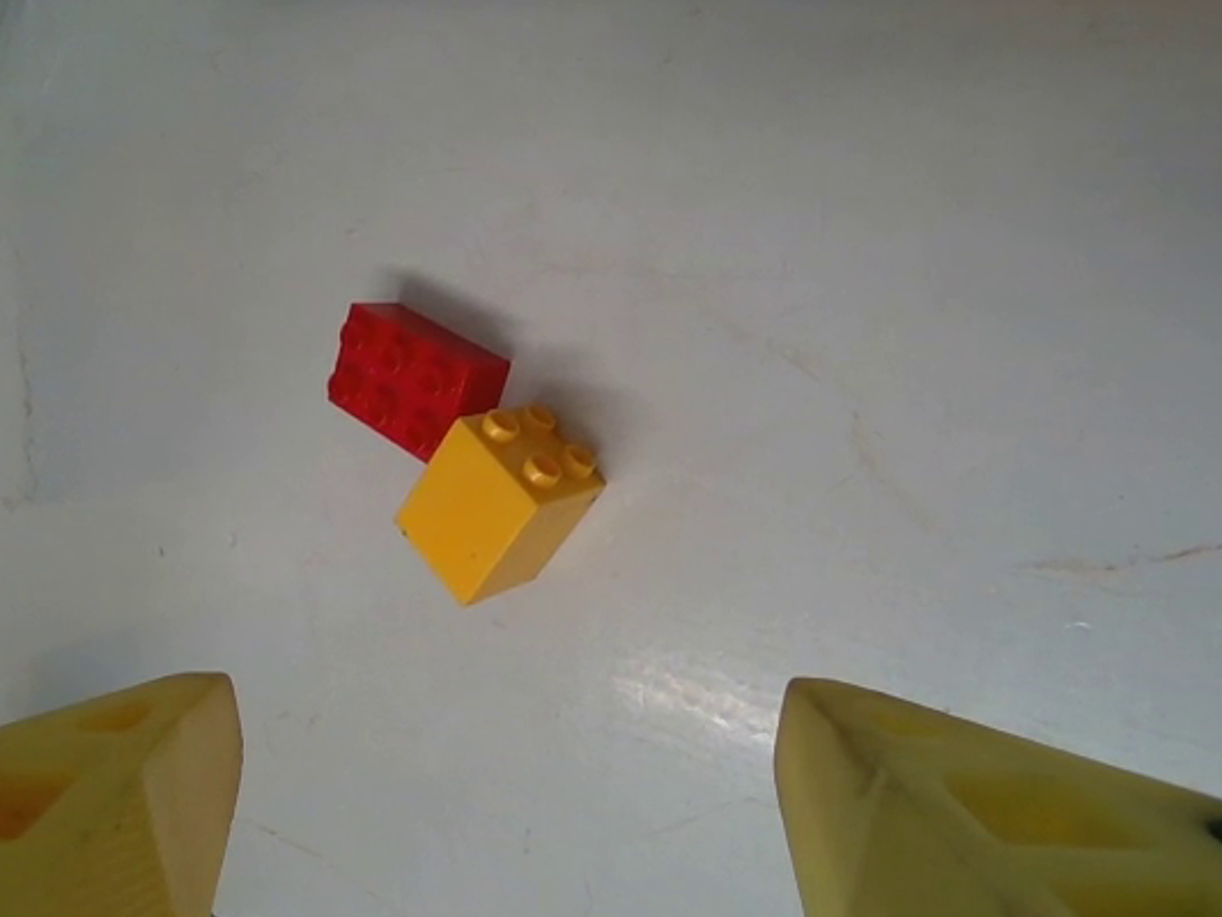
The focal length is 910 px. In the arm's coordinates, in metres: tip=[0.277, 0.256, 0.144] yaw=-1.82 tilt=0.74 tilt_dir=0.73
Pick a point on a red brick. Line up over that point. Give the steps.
Red brick: pixel (419, 380)
Going straight down, the gripper lands at: (868, 515)
Offset right in the picture ≈ -0.114 m
Offset up in the picture ≈ 0.027 m
Picture right, in the arm's axes = (cos(yaw), sin(yaw)) = (cos(-1.82), sin(-1.82)) = (-0.247, -0.969)
Picture up, in the arm's axes = (-sin(yaw), cos(yaw)) = (0.969, -0.247)
Move = offset right × picture right + offset up × picture up = -0.114 × (-0.247, -0.969) + 0.027 × (0.969, -0.247) = (0.054, 0.104) m
Target = tip + move = (0.277, 0.256) + (0.054, 0.104) = (0.331, 0.360) m
Length of the move = √(0.054² + 0.104²) = 0.117 m
Lined up before moving (within 0.02 m)? 0.117 ≥ 0.02, so no
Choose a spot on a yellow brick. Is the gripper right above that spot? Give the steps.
Yellow brick: pixel (499, 504)
Going straight down, the gripper lands at: (868, 515)
Offset right in the picture ≈ -0.078 m
Offset up in the picture ≈ -0.002 m
Picture right, in the arm's axes = (cos(yaw), sin(yaw)) = (cos(-1.82), sin(-1.82)) = (-0.247, -0.969)
Picture up, in the arm's axes = (-sin(yaw), cos(yaw)) = (0.969, -0.247)
Move = offset right × picture right + offset up × picture up = -0.078 × (-0.247, -0.969) + (-0.002) × (0.969, -0.247) = (0.017, 0.076) m
Target = tip + move = (0.277, 0.256) + (0.017, 0.076) = (0.294, 0.332) m
Length of the move = √(0.017² + 0.076²) = 0.078 m
Lined up (within 0.02 m)? 0.078 ≥ 0.02, so no
